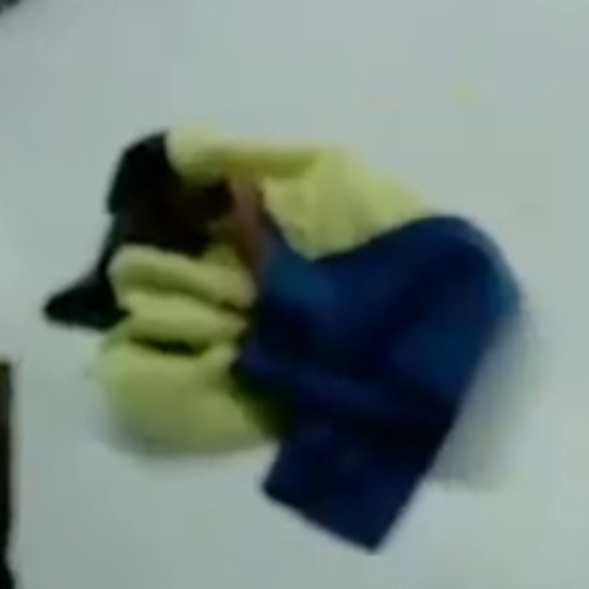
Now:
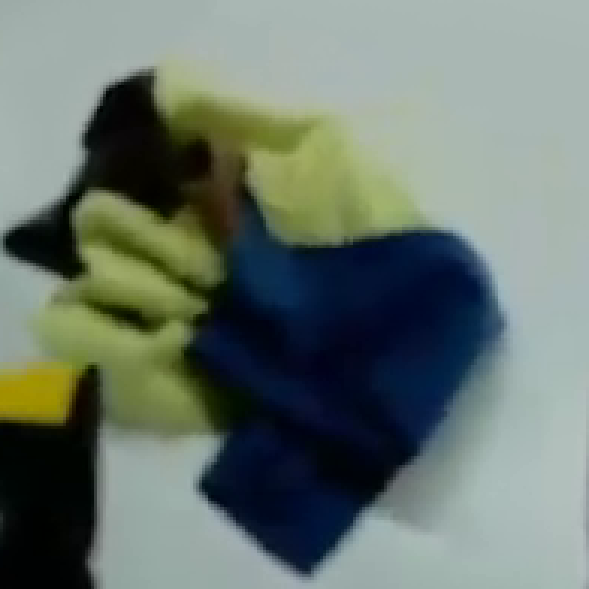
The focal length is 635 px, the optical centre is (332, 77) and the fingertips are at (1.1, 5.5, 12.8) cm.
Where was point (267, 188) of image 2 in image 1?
[283, 211]
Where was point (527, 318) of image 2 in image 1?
[537, 282]
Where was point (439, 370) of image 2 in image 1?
[462, 340]
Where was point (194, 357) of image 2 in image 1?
[240, 372]
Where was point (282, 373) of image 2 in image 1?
[322, 370]
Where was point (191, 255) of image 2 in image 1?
[225, 282]
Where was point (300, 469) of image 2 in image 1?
[355, 457]
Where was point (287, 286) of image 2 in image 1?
[316, 293]
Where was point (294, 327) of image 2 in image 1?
[327, 328]
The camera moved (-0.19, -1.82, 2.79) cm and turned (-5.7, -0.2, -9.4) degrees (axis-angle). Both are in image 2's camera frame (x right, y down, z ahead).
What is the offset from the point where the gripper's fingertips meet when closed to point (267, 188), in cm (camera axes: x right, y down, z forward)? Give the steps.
Match in image 1: (283, 211)
Lens distortion: small
Corrected for the turn = (283, 211) rotated by (5.7, 0.2, 9.4) degrees = (270, 137)
Disparity in y = 137 − 188 = -51 px
Pixels from centre = 137 − 77 = 60 px
Depth = (focal length × move down − pixels from centre × move ahead) / disparity = (635 × (-1.82) − 60 × 2.79) / (-51) = (-1155.7 − 167.4) / (-51) = -1323.1 / (-51) = 25.9 cm
Right of the camera = (x − centre x) × depth / focal length = (267 − 332) × 25.9 / 635 = -2.7 cm
Down from the camera = (y − centre y) × depth / focal length = (188 − 77) × 25.9 / 635 = 4.5 cm
Offset = (right, down, depth) − fingertips = (-2.7, 4.5, 25.9) − (1.1, 5.5, 12.8) = (-3.8, -1.0, 13.1) cm
Between the fingers? no
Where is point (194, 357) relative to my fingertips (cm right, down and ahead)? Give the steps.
Match in image 1: (240, 372)
Lens distortion: large, but it has little effect on this depth
Corrected for the turn = (240, 372) rotated by (5.7, 0.2, 9.4) degrees = (206, 281)
Disparity in y = 281 − 357 = -76 px
Pixels from centre = 281 − 77 = 204 px
Depth = (focal length × move down − pixels from centre × move ahead) / disparity = (635 × (-1.82) − 204 × 2.79) / (-76) = (-1155.7 − 569.16) / (-76) = -1724.86 / (-76) = 22.7 cm
Right of the camera ≈ -5.4 cm
Down from the camera ≈ 11.0 cm
Offset = (right, down, depth) − fingertips = (-5.4, 11.0, 22.7) − (1.1, 5.5, 12.8) = (-6.5, 5.5, 9.9) cm
Between the fingers? no
